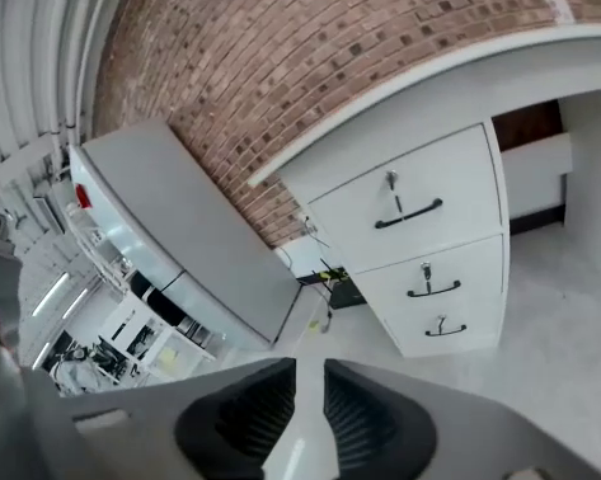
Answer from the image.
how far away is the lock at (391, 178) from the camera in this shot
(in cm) Maybe 26.9cm.
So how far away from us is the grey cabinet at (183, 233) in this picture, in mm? It's roughly 924mm from the lens.
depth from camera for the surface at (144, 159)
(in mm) Roughly 856mm from the viewpoint.
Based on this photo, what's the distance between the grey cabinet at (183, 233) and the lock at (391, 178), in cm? They're about 98.8cm apart.
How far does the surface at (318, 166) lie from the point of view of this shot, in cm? Close to 30.6cm.
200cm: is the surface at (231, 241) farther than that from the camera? No
